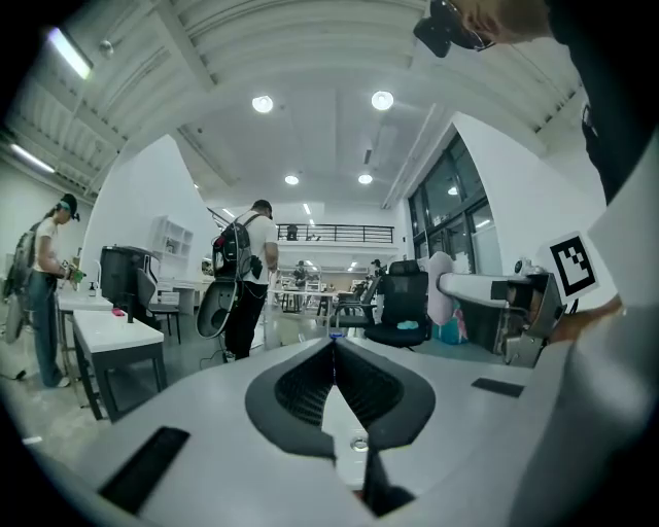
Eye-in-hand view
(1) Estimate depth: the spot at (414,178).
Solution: 13.7 ft.
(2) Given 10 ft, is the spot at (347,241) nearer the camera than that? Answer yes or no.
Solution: No.
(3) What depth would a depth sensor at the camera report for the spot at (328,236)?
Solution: 20.8 ft.
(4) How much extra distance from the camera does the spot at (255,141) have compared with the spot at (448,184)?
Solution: 2.8 ft.
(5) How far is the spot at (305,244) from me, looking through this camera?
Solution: 19.5 ft.
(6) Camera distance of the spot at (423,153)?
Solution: 11.2 ft.
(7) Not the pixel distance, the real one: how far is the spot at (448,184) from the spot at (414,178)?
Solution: 4.2 ft.
